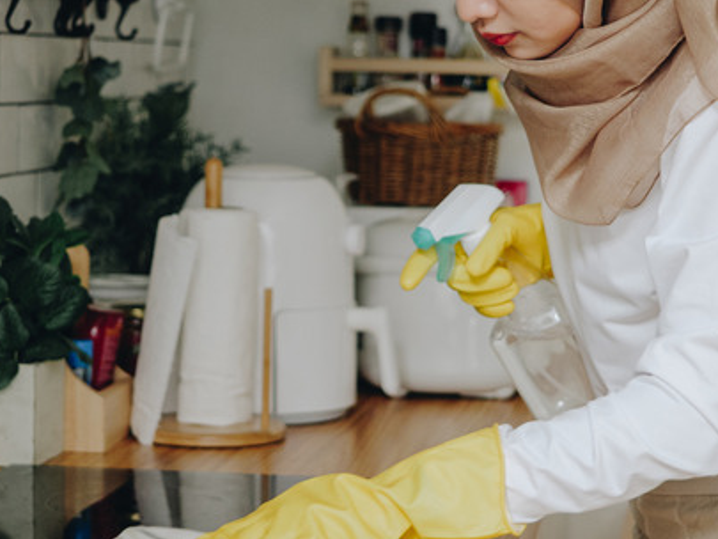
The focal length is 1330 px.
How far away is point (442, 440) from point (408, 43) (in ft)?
2.68

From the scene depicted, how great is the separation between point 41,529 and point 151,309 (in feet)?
1.23

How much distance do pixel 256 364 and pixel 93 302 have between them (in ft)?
0.72

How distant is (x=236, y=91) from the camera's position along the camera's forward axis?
2241 millimetres

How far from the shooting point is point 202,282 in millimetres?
1536

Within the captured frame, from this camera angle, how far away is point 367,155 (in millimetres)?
1986

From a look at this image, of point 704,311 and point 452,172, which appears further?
point 452,172

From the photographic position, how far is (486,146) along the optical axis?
1975 mm

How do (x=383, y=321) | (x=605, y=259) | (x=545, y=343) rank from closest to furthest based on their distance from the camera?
(x=605, y=259) → (x=545, y=343) → (x=383, y=321)

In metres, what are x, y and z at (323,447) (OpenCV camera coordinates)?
(-0.04, 0.21, 1.55)

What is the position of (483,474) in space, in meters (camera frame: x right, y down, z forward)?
(0.09, 0.15, 0.96)

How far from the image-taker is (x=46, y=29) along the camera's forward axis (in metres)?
1.69

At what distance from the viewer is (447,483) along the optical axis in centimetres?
97

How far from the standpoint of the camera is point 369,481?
1023mm

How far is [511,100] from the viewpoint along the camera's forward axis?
1111 mm

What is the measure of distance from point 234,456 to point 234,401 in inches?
3.1

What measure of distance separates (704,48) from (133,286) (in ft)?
3.22

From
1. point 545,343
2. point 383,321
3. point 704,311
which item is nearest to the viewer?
point 704,311

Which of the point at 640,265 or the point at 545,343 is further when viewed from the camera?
the point at 545,343

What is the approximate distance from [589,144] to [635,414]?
0.23 metres

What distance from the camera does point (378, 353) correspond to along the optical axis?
1751 millimetres

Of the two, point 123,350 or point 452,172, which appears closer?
point 123,350

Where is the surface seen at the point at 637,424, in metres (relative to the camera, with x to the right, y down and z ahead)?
(0.19, 0.11, 0.90)
